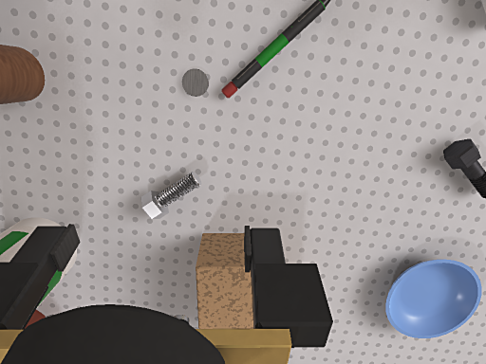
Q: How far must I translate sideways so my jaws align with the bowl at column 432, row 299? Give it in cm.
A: 20.3 cm to the right or so.
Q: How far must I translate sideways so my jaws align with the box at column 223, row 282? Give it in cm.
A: 2.4 cm to the right or so.
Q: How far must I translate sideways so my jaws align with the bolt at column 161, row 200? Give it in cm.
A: 2.2 cm to the left or so.
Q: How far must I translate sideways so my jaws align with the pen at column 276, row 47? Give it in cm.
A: 6.0 cm to the right or so.
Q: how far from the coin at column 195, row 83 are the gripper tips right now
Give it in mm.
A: Something like 118 mm.
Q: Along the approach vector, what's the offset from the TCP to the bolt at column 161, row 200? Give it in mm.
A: 80 mm or so.
